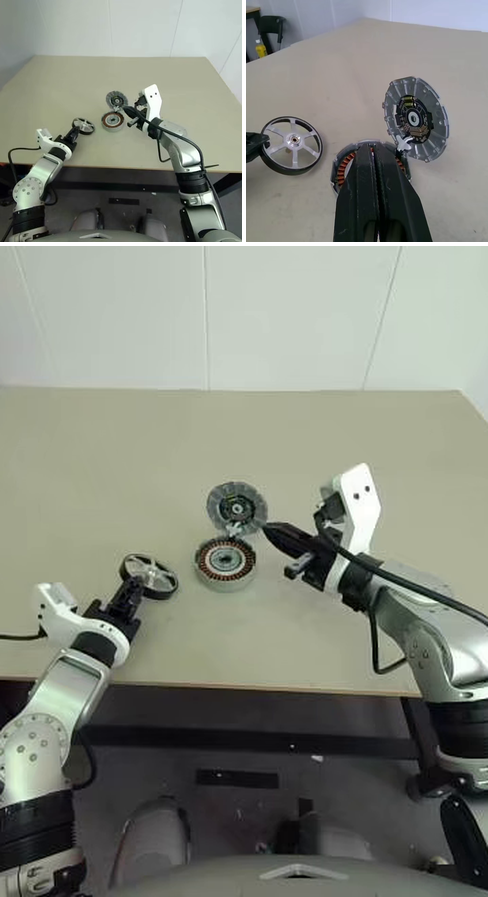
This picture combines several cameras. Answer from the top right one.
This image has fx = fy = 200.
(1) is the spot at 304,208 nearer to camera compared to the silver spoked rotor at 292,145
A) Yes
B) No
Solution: A)
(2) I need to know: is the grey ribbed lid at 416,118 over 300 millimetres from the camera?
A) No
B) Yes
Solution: A)
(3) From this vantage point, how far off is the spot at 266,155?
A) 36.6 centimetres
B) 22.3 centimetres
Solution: B)
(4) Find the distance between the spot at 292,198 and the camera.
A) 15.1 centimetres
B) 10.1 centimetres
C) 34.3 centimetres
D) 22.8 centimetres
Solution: D)
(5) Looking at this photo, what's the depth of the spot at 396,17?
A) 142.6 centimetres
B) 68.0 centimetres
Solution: B)
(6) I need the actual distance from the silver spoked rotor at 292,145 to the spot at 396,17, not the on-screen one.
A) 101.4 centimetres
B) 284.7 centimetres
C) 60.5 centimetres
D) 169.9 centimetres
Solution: C)
